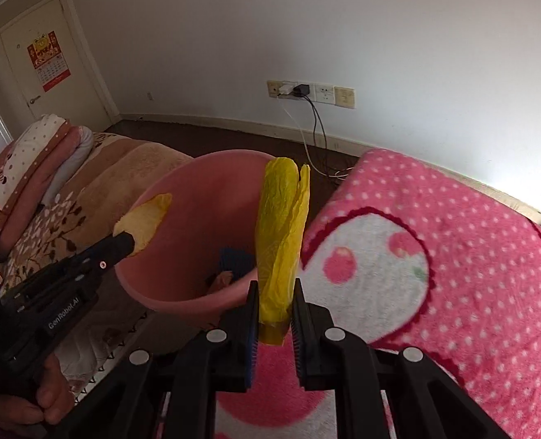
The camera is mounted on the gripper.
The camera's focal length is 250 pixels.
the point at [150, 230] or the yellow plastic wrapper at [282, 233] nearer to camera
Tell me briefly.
It looks like the yellow plastic wrapper at [282, 233] is nearer.
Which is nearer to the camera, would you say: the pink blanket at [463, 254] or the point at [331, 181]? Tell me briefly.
The pink blanket at [463, 254] is closer to the camera.
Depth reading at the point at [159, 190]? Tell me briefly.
Estimated at 32.5 cm.
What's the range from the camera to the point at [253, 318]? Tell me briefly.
The depth is 9.0 cm.
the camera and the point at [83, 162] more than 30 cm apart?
yes
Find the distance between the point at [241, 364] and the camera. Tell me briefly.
6.7 cm or so.
